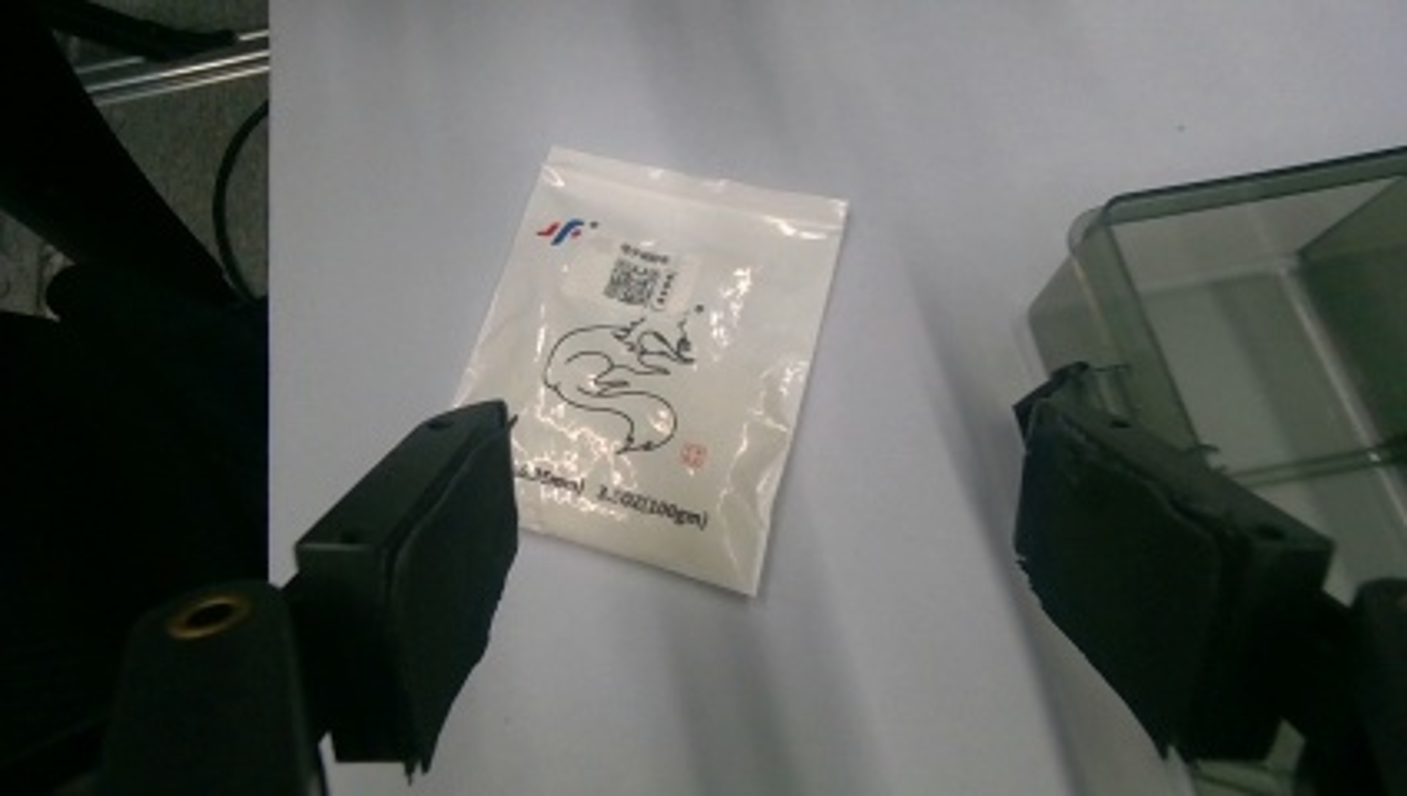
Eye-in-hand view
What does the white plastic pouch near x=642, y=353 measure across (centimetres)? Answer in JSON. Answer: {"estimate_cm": 7.6}
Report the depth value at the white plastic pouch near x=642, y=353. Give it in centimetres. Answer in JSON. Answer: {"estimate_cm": 16.5}
